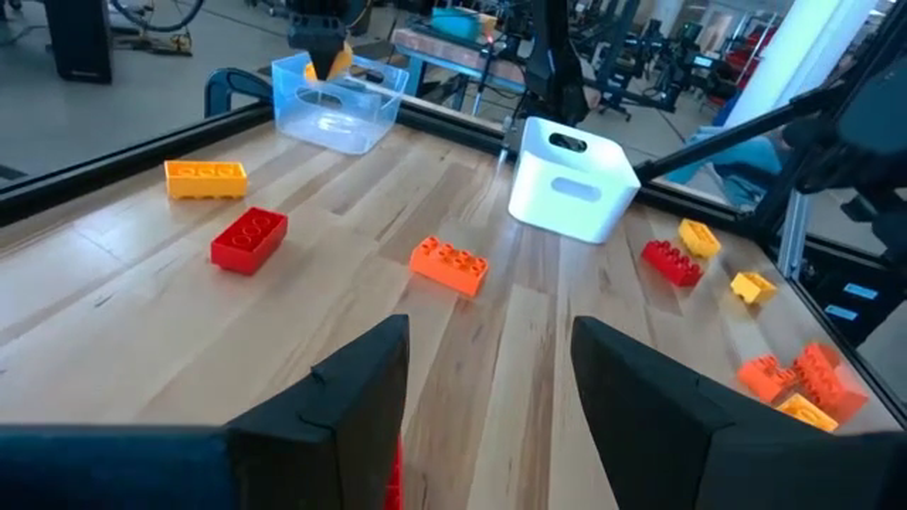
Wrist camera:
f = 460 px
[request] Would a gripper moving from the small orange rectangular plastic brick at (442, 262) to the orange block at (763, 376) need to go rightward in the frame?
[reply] yes
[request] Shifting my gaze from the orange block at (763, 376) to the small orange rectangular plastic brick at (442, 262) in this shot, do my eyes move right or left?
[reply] left
